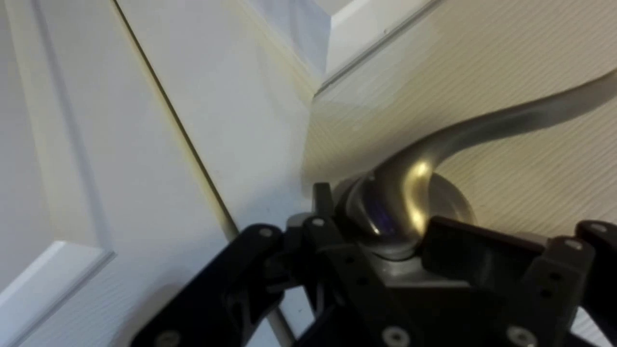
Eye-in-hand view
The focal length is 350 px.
From the viewpoint of this photo, pixel (x=230, y=227) is 19 centimeters away.
Of pixel (x=407, y=266) and pixel (x=407, y=35), nearest the camera position is pixel (x=407, y=266).
Out of pixel (x=279, y=129) and pixel (x=96, y=109), closest to the camera is pixel (x=279, y=129).
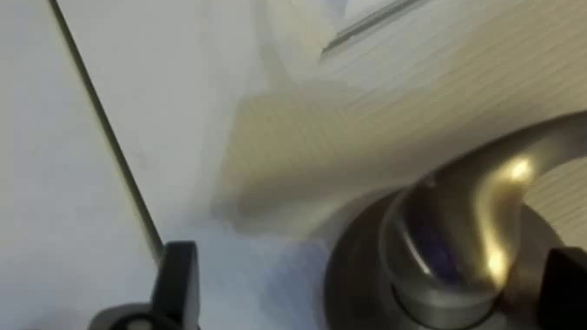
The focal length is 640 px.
From the viewpoint of this photo, pixel (x=5, y=204) is 22 centimeters away.
Of pixel (x=353, y=300) and pixel (x=53, y=81), nearest the camera position is pixel (x=353, y=300).
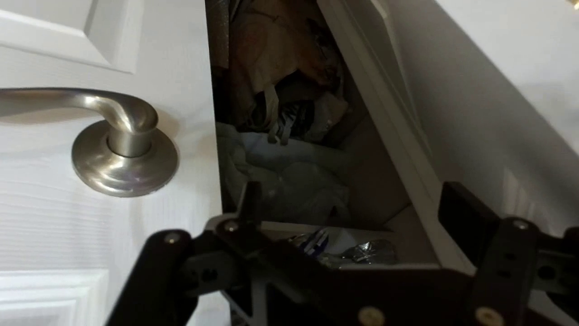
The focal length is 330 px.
From the viewpoint of this photo, pixel (x=315, y=31) is 101 centimeters away.
Of pixel (x=144, y=232) and pixel (x=192, y=34), nearest the camera position is pixel (x=144, y=232).
